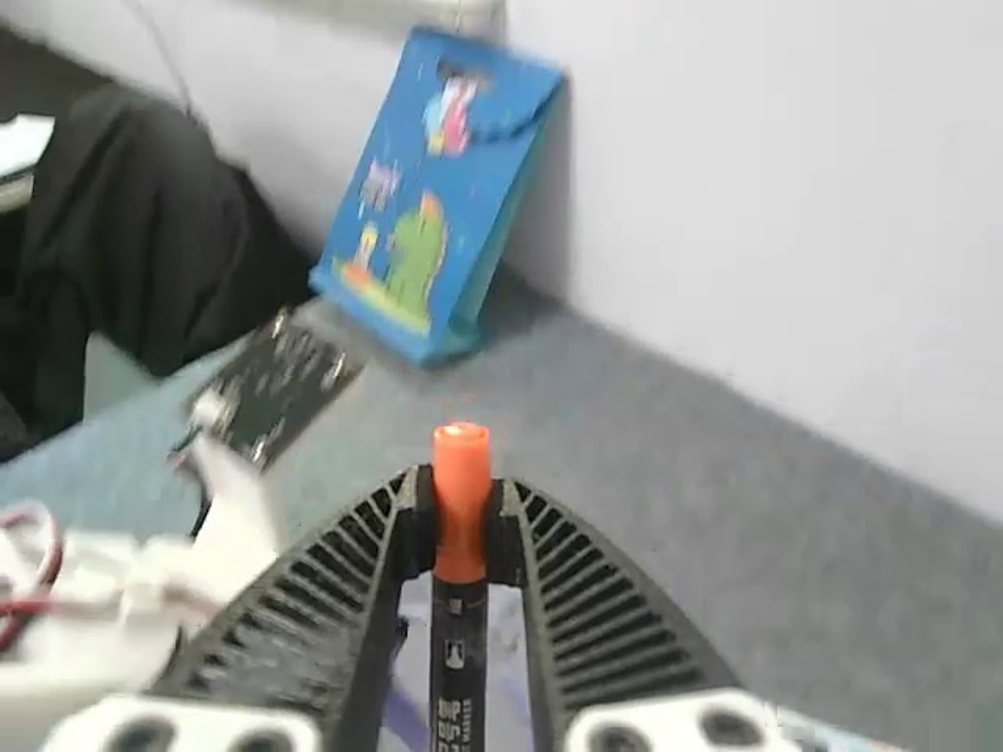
what length is the blue gift bag
A) 280mm
B) 184mm
=> A
Give me the range from the camera to the blue gift bag.
A) 4795mm
B) 1251mm
C) 639mm
D) 2449mm
=> C
The marker seen at (x=458, y=469) is how far from the blue gift bag seen at (x=441, y=204)?
A) 1962mm
B) 1284mm
C) 840mm
D) 550mm
=> D
How far from the camera would you say the marker is?
A) 485mm
B) 120mm
C) 241mm
D) 977mm
=> B
